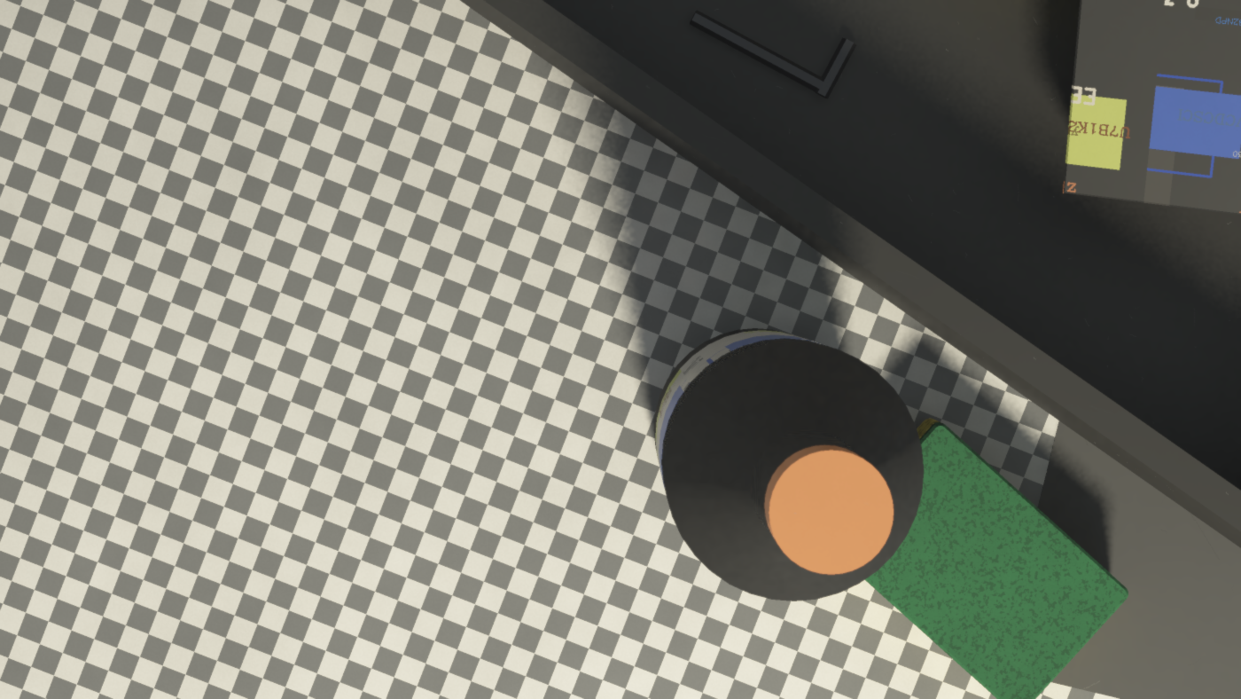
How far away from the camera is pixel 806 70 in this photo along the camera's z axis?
83.0 centimetres

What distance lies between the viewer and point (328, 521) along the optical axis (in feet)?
2.765

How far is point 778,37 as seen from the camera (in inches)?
32.83

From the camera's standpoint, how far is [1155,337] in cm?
83.7

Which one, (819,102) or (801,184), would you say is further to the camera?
(819,102)

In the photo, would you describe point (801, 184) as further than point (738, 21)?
No

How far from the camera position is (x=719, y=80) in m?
0.834

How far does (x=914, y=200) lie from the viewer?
2.742ft

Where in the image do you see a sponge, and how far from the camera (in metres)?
[994,575], 0.813 metres

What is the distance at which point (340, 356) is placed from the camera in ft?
2.759

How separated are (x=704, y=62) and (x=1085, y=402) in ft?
0.626

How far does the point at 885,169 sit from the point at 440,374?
0.183 metres

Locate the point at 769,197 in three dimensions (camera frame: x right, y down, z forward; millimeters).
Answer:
(51, -52, 764)

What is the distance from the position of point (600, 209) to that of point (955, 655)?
0.209 m

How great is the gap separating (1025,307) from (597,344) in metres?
0.160

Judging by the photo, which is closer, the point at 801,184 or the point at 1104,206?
the point at 801,184

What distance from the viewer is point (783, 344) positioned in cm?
65.4

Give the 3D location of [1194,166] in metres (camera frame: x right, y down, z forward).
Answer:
(0.198, -0.063, 0.774)
